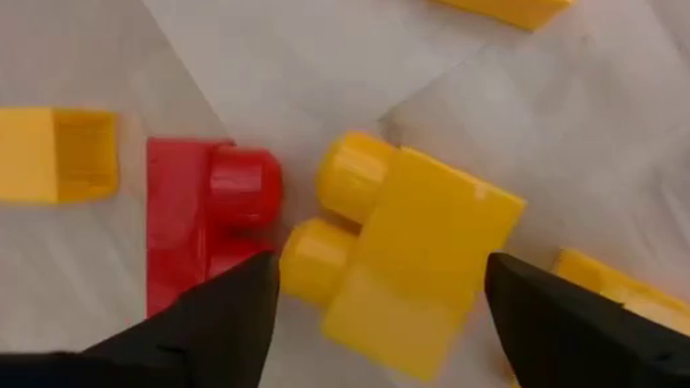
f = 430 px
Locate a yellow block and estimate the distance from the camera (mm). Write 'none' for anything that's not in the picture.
x=412, y=264, 124mm
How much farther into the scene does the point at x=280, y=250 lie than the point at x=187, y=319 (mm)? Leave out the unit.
93
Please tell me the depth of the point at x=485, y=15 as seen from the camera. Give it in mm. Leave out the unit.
139
